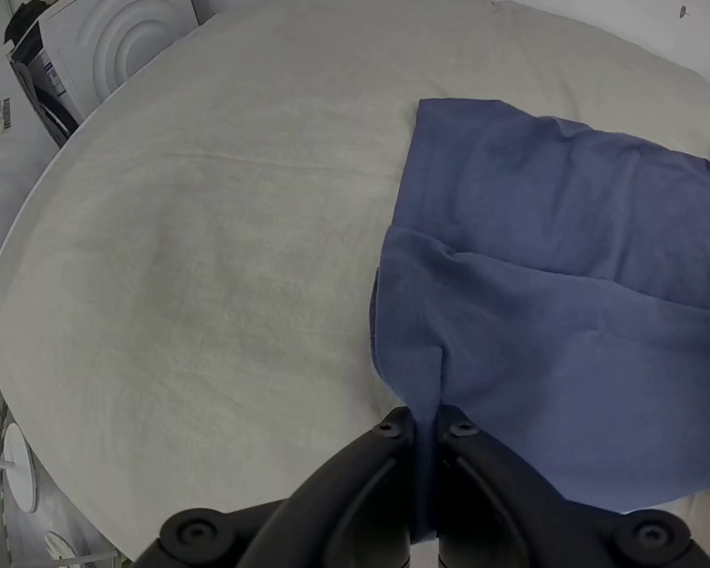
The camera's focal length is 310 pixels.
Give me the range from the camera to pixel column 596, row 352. approx. 14.6 cm
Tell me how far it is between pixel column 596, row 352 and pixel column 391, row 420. approx. 14.0 cm
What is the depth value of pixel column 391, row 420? approx. 10.0 cm
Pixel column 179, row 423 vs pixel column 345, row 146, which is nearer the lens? pixel column 179, row 423
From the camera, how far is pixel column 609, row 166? approx. 20.5 cm
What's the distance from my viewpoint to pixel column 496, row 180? approx. 21.7 cm
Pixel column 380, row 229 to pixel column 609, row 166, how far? approx. 22.2 cm
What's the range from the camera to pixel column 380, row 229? approx. 21.8 cm
